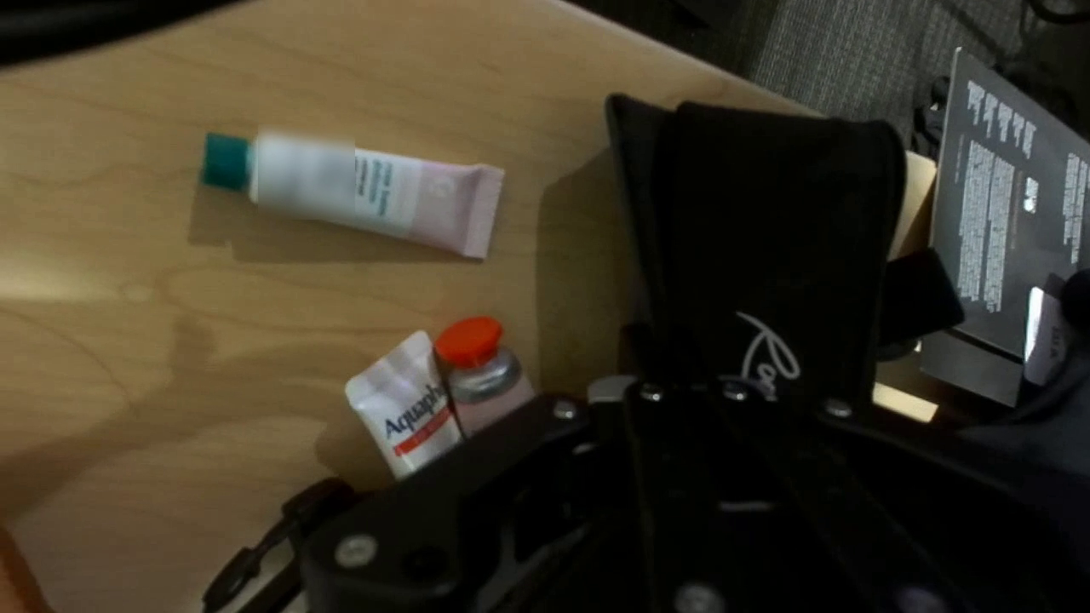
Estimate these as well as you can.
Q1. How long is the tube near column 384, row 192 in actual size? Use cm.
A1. 6.7 centimeters

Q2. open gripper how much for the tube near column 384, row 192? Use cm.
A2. 1.8 centimeters

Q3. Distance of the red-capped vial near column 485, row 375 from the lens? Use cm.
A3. 16.2 centimeters

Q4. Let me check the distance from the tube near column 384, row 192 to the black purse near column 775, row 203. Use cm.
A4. 10.0 centimeters

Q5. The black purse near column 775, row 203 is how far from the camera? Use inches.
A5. 6.5 inches

